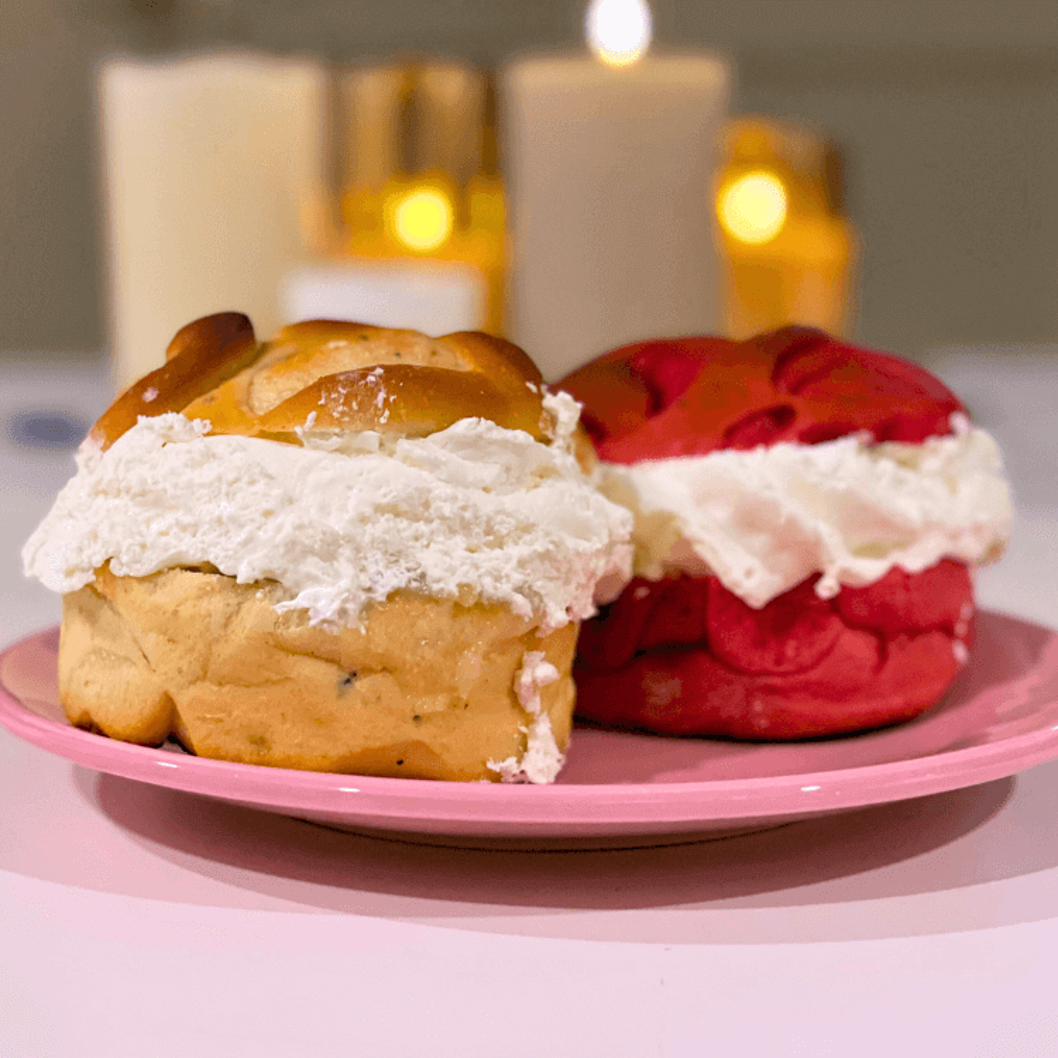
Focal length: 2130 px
Is it the gold candle holder at (418, 169) or the red bun at (799, 629) that's closer to the camera?
=> the red bun
Distance of the golden brown bun at (288, 660) from the lens?
=> 35.5 cm
The pillar candle at (202, 192) or the dessert on plate at (332, 555), which one's closer?
=> the dessert on plate
Along the viewing direction, how far away is the spot at pixel (581, 501)?
=> 36.7 cm
How far back from the lens is the spot at pixel (639, 811)?
=> 33.7 cm
